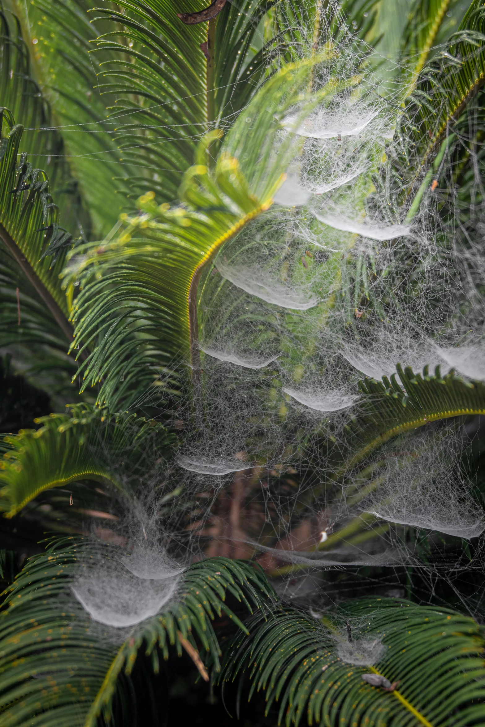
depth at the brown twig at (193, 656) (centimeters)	61
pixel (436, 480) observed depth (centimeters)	89
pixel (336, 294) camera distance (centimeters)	90
